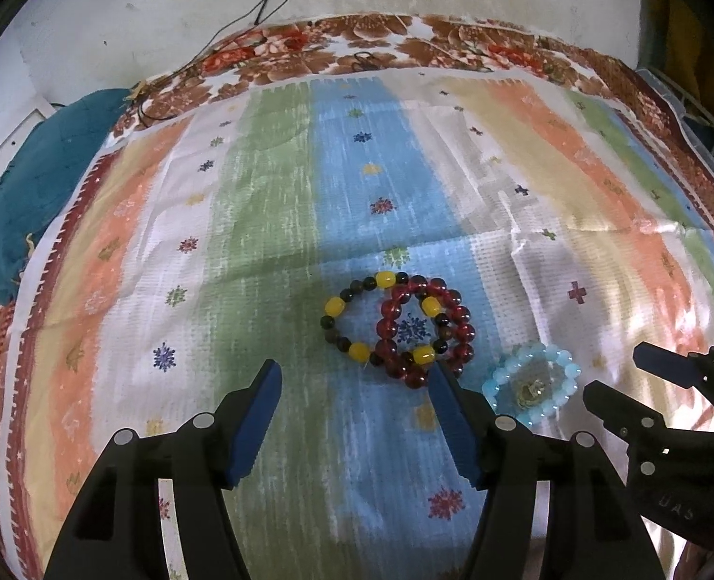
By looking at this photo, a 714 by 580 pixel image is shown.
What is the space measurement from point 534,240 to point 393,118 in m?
0.232

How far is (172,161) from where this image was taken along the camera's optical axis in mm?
326

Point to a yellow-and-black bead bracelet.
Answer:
(333, 306)

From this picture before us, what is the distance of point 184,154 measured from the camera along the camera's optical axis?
0.329m

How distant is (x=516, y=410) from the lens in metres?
0.157

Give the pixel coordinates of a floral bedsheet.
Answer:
[397,41]

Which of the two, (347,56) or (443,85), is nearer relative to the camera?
(443,85)

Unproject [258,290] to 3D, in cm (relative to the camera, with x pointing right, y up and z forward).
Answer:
(-7.6, 0.0, 21.7)

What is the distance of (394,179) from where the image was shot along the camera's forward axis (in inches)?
10.48

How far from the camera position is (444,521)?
0.419ft

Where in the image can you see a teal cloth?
[25,184]

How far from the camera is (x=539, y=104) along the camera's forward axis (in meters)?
0.369

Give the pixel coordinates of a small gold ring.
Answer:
(530, 390)

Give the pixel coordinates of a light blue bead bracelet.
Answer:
[566,360]

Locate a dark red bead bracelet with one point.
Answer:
[464,332]

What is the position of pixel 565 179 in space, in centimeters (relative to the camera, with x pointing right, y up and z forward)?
(24.1, 12.9, 25.7)

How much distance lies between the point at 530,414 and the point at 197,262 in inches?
11.40

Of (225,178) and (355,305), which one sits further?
(225,178)

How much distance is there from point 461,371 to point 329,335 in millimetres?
90

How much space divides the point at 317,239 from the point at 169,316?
0.469ft

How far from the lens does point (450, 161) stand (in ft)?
0.899

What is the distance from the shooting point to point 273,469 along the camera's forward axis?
15.0 centimetres

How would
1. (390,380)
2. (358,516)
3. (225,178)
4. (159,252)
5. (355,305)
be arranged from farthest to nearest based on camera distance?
1. (225,178)
2. (159,252)
3. (355,305)
4. (390,380)
5. (358,516)
